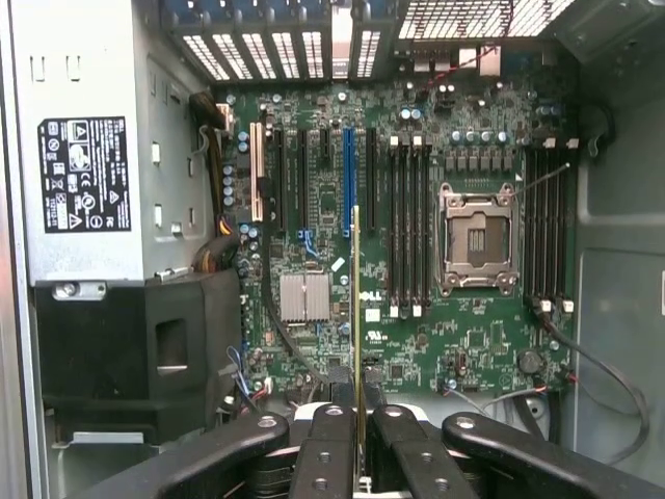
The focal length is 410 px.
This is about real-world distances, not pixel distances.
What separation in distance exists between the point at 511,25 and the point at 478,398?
32.3cm

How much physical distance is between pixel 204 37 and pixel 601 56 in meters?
0.290

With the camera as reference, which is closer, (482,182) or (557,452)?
(557,452)

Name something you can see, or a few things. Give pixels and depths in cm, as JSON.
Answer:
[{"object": "processor socket", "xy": [477, 237], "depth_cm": 37.3}, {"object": "motherboard", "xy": [343, 313], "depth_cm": 38.2}]

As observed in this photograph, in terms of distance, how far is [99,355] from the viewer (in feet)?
0.772

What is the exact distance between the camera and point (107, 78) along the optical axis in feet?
0.743

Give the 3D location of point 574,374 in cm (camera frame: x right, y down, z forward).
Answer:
(22.6, 11.2, 37.7)

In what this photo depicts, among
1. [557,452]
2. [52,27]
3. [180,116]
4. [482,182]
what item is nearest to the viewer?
[557,452]

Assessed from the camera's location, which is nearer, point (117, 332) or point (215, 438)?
point (215, 438)

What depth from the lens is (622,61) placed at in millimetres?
302

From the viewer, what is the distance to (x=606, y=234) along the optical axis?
33.6cm

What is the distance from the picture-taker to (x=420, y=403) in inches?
15.26

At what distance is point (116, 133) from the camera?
0.229 meters

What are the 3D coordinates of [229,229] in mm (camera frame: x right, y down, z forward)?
(-85, -21, 342)

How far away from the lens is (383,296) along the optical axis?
1.249 feet

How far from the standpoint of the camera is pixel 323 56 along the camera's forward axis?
31.3cm

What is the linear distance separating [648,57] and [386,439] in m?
0.331

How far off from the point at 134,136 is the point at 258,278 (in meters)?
0.181
